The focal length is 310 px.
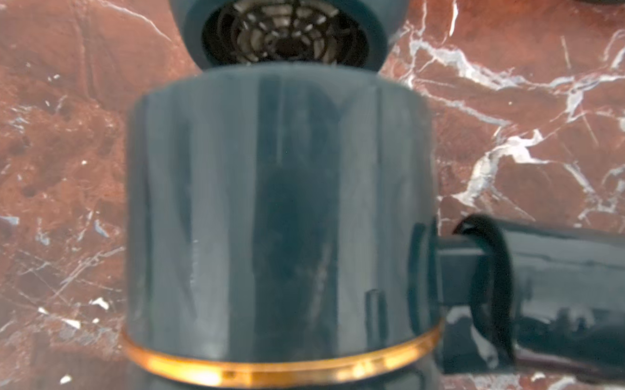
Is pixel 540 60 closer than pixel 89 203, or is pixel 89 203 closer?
pixel 89 203

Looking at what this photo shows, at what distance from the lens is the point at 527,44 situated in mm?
134

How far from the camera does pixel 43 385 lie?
3.86 inches

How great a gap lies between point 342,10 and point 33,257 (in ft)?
0.41

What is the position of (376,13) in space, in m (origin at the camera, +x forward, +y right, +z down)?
(0.077, 0.015, -0.040)

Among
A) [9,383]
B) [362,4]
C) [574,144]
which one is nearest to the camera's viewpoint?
[362,4]

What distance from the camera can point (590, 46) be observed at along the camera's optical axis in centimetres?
13.6

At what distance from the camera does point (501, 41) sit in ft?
0.44

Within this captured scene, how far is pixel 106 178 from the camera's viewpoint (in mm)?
111

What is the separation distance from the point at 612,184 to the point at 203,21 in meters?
0.15

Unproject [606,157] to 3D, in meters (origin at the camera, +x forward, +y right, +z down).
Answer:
(0.128, 0.114, -0.013)

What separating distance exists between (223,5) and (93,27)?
0.08 meters

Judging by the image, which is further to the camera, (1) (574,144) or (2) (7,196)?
(1) (574,144)

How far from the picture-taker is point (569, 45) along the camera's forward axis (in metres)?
0.14

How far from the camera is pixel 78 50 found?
11.9 centimetres

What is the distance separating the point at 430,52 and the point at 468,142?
3.7 cm

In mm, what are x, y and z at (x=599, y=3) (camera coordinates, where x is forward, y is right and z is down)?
(137, 117, -73)

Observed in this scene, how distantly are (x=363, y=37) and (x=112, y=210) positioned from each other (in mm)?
100

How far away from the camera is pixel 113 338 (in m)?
0.10

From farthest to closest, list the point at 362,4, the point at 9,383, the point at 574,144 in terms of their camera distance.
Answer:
the point at 574,144
the point at 9,383
the point at 362,4

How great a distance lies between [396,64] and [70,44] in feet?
0.42

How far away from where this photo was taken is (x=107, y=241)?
0.11 meters

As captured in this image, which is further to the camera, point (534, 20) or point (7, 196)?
point (534, 20)
